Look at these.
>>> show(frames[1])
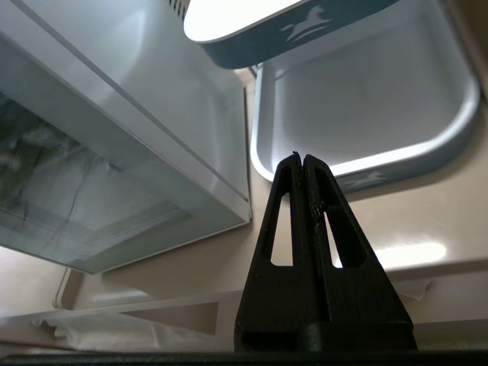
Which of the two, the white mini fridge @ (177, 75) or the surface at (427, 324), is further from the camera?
The surface at (427, 324)

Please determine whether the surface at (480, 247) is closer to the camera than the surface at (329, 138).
Yes

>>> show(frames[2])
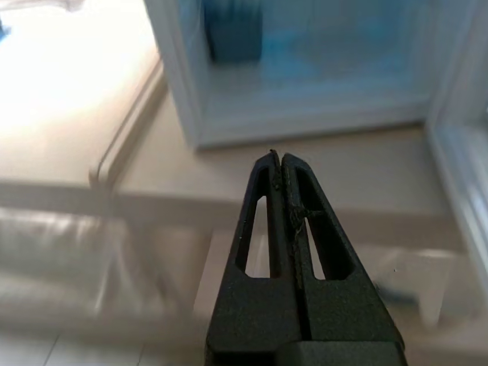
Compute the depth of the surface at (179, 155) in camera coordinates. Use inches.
22.0 in

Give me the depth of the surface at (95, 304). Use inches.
37.6 in

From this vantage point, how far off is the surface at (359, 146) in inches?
20.8 in

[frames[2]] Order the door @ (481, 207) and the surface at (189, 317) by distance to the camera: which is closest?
The door @ (481, 207)

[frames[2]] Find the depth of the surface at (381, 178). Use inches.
19.3 in

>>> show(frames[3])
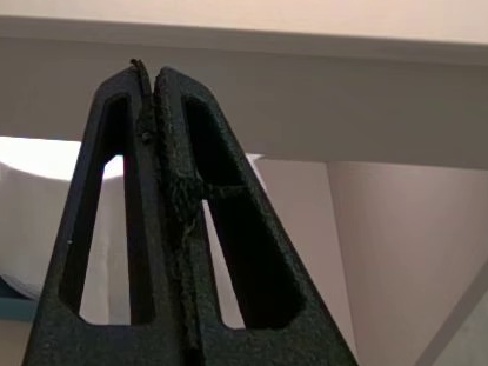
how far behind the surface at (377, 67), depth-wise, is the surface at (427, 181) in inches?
10.8 in

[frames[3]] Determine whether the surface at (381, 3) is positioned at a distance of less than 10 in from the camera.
No

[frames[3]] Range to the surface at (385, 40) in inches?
15.8 in

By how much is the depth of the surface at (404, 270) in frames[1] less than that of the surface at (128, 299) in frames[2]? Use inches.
21.0 in

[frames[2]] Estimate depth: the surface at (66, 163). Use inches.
22.4 in

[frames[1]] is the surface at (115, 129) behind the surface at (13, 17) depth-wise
Yes

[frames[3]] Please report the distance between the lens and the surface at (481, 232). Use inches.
23.3 in

